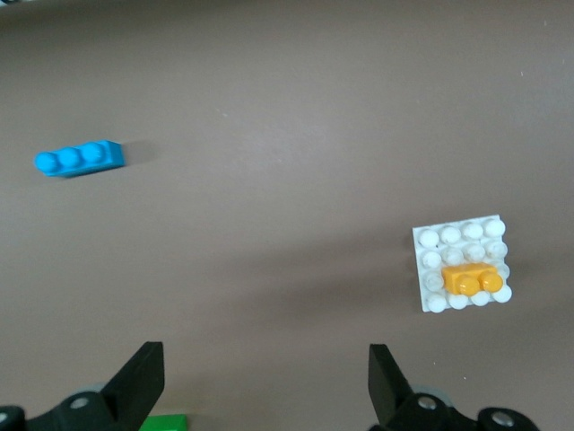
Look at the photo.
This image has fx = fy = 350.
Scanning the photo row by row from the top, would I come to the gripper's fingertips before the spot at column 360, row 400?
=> Yep.
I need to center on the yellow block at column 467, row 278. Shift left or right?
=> right
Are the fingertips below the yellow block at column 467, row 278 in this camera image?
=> Yep.
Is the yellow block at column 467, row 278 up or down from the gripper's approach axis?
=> Down.
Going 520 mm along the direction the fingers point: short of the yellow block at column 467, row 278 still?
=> Nope.
